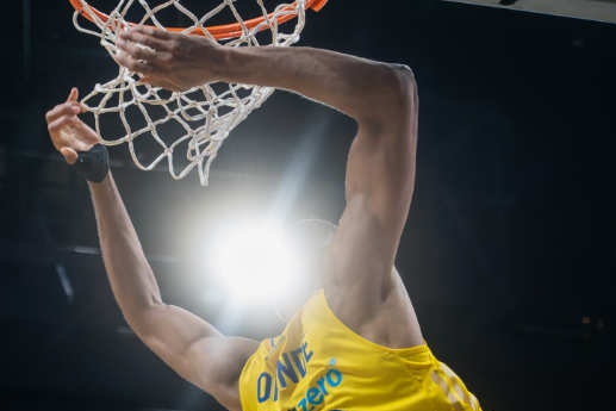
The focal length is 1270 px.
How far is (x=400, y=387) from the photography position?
2.61 meters

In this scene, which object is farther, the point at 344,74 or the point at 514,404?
the point at 514,404

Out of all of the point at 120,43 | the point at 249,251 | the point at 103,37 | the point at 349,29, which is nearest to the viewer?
the point at 120,43

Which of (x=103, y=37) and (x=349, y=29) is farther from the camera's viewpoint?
(x=349, y=29)

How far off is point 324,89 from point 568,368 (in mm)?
7050

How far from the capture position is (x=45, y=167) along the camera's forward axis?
33.9 feet

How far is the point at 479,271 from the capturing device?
29.4ft

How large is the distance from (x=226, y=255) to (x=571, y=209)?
7.83 ft

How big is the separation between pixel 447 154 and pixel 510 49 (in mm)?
977

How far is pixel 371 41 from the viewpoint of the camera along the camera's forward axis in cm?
743

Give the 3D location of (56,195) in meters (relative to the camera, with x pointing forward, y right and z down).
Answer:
(10.83, -2.16, -0.08)

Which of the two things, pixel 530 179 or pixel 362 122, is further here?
pixel 530 179

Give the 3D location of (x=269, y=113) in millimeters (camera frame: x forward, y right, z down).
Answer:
(8283, -249, -597)

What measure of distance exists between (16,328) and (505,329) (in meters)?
3.57

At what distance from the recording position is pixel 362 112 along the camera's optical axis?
2559 mm

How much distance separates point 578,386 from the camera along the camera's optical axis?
921cm

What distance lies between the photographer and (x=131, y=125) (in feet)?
25.2

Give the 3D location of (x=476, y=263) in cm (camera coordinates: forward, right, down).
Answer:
(897, 117, 41)

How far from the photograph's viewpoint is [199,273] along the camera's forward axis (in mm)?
9050

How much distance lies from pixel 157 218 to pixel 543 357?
2.97 metres

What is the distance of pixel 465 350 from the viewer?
9172 millimetres

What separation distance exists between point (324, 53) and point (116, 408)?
7.65 meters

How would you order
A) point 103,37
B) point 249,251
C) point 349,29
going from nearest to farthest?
point 103,37, point 349,29, point 249,251
